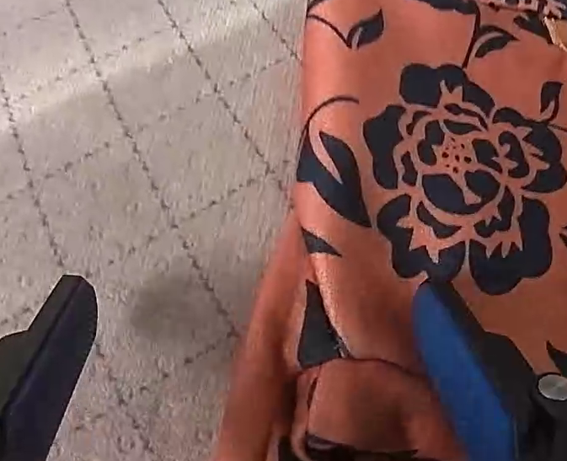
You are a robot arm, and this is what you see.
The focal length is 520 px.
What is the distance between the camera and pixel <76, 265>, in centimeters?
Close to 13.5 cm.

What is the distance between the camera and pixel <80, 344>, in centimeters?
Close to 10.3 cm.

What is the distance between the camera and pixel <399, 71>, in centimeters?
Close to 15.6 cm.

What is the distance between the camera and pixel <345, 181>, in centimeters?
Close to 13.6 cm.

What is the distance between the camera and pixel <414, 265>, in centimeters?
Close to 13.2 cm.

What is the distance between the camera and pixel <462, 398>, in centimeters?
Close to 9.1 cm.

